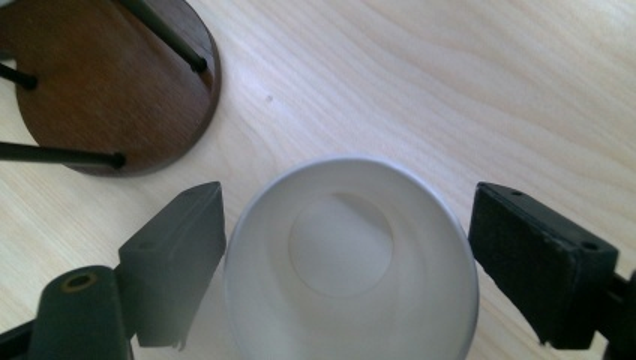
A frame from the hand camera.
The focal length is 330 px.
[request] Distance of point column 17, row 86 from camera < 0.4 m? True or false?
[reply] True.
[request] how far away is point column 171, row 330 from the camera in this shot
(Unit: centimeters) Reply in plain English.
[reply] Seen from the camera, point column 171, row 330 lies at a depth of 6.7 cm.
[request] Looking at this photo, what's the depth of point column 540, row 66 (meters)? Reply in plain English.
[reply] Seen from the camera, point column 540, row 66 lies at a depth of 0.169 m.
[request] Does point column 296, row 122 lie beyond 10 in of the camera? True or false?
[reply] False.
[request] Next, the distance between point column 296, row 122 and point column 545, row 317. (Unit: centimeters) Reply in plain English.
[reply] The distance separating point column 296, row 122 and point column 545, row 317 is roughly 13.5 cm.
